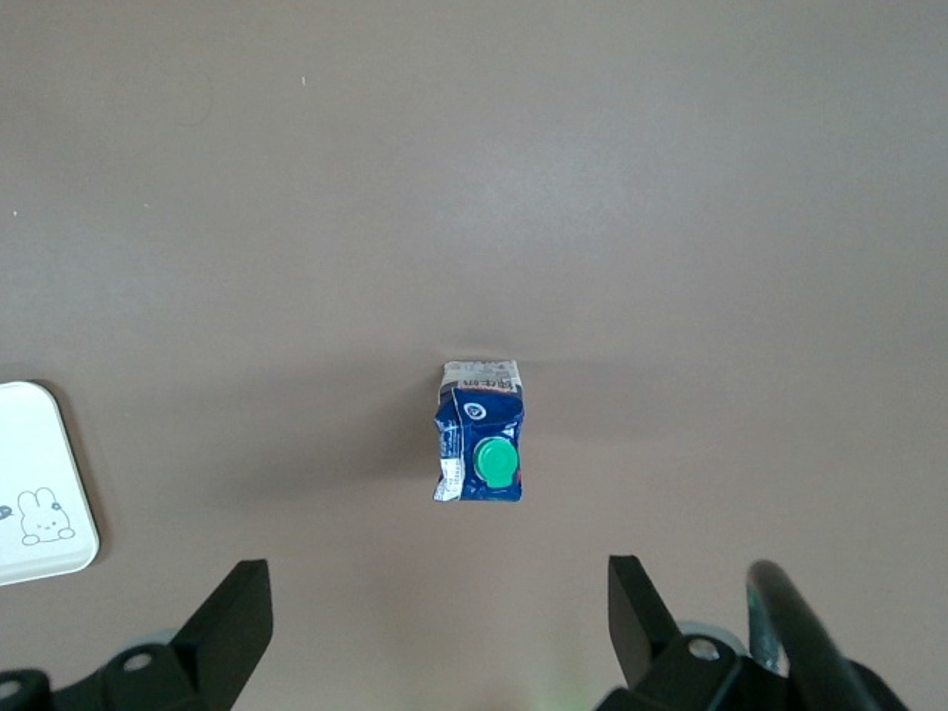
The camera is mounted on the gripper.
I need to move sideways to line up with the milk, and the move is 1.7 cm to the right.
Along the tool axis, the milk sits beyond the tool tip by 24.9 cm.
